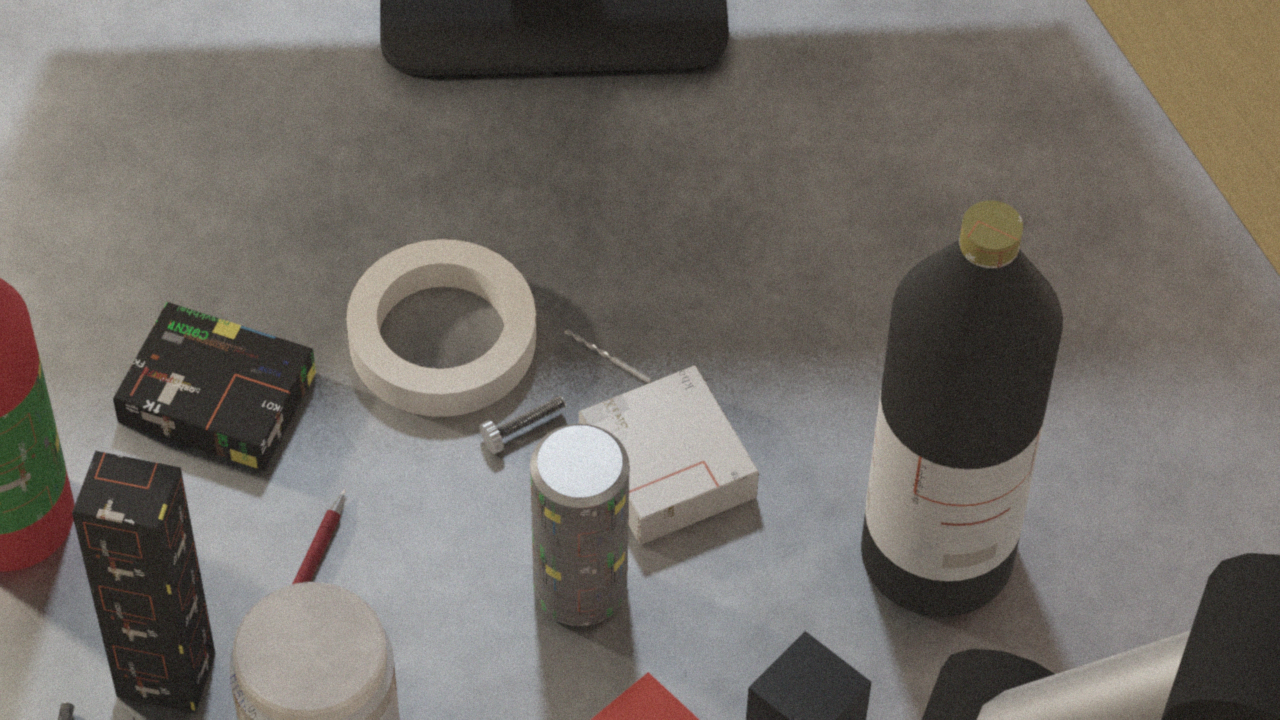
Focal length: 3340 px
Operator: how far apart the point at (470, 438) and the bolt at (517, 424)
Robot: About 0.03 meters apart.
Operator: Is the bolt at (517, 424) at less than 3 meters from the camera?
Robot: yes
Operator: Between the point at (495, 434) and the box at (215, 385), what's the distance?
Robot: About 0.16 meters apart.
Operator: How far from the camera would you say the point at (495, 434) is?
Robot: Close to 1.92 meters.
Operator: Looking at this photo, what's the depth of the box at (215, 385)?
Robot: 1.93 meters, roughly.
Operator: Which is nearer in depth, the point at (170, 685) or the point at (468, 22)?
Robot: The nearer one is the point at (170, 685).
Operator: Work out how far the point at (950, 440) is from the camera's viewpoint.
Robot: That's 1.73 meters.
